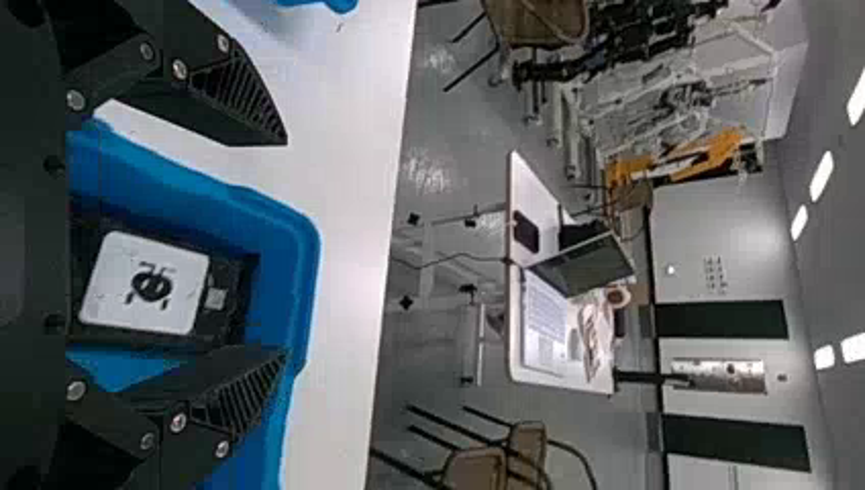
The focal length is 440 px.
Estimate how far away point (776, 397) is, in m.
6.833
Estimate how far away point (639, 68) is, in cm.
450.6
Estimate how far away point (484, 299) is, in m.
1.213
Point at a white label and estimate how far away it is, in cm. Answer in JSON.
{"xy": [145, 286], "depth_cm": 28.3}
